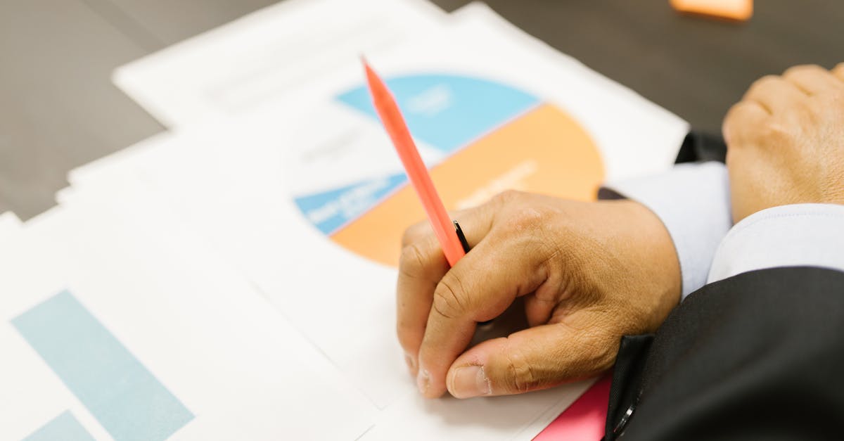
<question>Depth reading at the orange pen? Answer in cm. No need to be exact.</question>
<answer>It's 37 centimetres away.</answer>
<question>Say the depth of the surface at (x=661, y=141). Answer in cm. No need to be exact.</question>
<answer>Somewhere near 53 centimetres.</answer>
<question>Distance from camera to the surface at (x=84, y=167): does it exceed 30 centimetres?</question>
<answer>Yes.</answer>
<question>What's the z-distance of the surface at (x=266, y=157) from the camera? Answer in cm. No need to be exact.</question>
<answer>That's 50 centimetres.</answer>
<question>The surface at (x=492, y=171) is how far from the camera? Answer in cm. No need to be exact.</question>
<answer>I'd estimate 51 centimetres.</answer>
